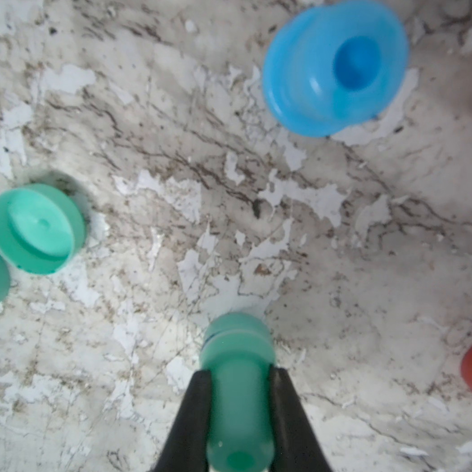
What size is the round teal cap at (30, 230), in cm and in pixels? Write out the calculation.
Real size ~ 2.9 cm
Opposite edges: (4, 257), (66, 195)
Apparent size = sqrt((66 - 4)**2 + (257 - 195)**2) = 88 px
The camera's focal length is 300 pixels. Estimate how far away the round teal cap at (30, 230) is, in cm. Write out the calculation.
Distance from the camera = focal length * real size / apparent size = 300 * 2.9 / 88 = 9.9 cm
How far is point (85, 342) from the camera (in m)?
0.114
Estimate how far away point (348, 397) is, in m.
0.120
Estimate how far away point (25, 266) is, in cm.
9.6
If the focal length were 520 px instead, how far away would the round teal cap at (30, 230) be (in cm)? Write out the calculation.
Distance from the camera = focal length * real size / apparent size = 520 * 2.9 / 88 = 17.1 cm
